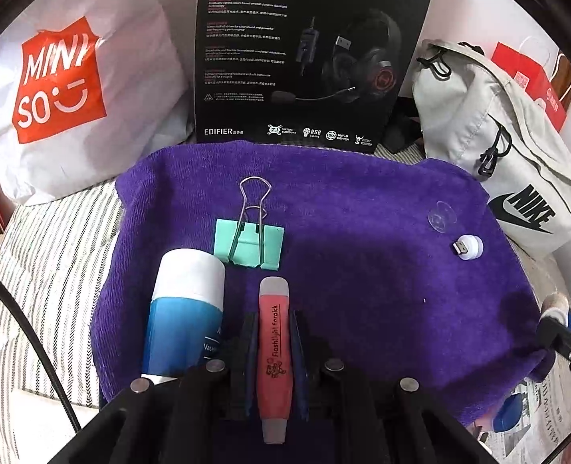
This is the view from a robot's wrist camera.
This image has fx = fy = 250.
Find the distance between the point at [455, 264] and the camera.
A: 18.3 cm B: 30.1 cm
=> A: 18.3 cm
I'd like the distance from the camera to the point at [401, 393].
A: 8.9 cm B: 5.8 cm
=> B: 5.8 cm
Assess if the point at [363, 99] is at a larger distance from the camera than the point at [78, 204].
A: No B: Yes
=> B: Yes
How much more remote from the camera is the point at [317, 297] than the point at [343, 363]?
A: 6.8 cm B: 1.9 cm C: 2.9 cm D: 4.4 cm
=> A: 6.8 cm
